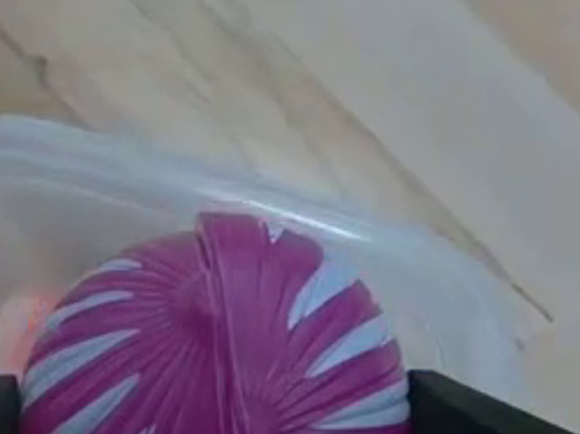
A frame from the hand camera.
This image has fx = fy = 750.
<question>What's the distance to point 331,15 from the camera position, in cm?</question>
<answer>21.4 cm</answer>
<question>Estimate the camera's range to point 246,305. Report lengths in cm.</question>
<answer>9.5 cm</answer>
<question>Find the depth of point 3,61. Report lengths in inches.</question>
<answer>7.8 in</answer>
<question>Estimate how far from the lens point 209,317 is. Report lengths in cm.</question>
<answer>9.4 cm</answer>
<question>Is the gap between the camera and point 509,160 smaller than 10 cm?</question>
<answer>no</answer>
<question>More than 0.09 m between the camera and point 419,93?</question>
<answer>yes</answer>
